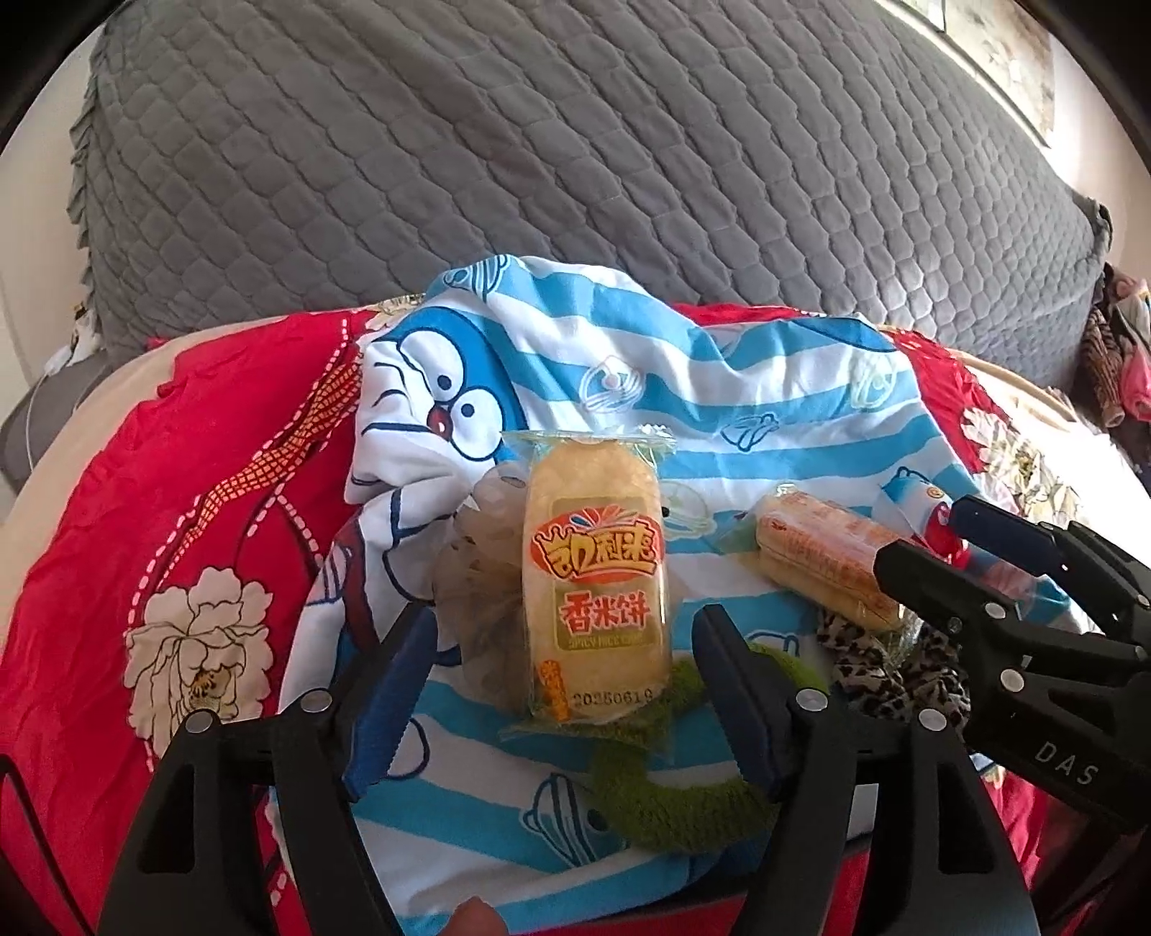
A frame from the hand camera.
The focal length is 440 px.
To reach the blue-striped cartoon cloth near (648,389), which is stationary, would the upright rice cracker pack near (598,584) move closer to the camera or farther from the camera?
Farther

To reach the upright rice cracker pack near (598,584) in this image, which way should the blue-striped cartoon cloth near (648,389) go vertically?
Down

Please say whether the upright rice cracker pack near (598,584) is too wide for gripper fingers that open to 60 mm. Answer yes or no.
No

